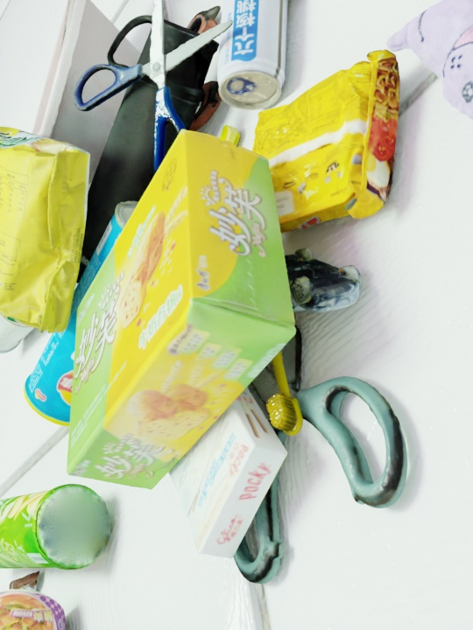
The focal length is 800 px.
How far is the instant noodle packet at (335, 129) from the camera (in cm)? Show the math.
Opposite edges: (370, 53), (370, 216)
Actual span across the view ≈ 11.1 cm
Apparent span = 216 − 53 = 163 px
Distance = focal length × actual span / apparent span = 800 × 11.1 / 163 = 54.5 cm
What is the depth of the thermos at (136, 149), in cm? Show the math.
Opposite edges: (123, 28), (91, 257)
Actual span across the view ≈ 21.1 cm
Apparent span = √((123 − 91)² + (257 − 28)²) = 231 px
Distance = focal length × actual span / apparent span = 800 × 21.1 / 231 = 73.1 cm
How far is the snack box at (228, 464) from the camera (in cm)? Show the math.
Opposite edges: (247, 390), (201, 553)
Actual span across the view ≈ 11.8 cm
Apparent span = √((247 − 201)² + (553 − 390)²) = 169 px
Distance = focal length × actual span / apparent span = 800 × 11.8 / 169 = 55.9 cm
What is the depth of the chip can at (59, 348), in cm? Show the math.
Opposite edges: (119, 202), (51, 422)
Actual span across the view ≈ 20.6 cm
Apparent span = √((119 − 51)² + (422 − 202)²) = 230 px
Distance = focal length × actual span / apparent span = 800 × 20.6 / 230 = 71.7 cm
